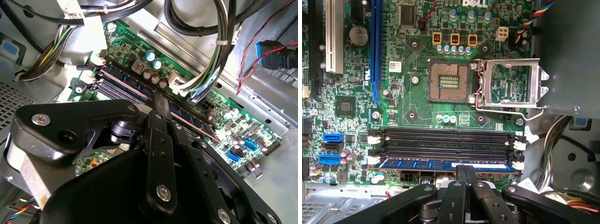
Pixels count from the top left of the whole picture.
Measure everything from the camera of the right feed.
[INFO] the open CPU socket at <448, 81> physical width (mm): 40
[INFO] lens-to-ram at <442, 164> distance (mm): 185
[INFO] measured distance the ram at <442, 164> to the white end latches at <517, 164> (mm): 77
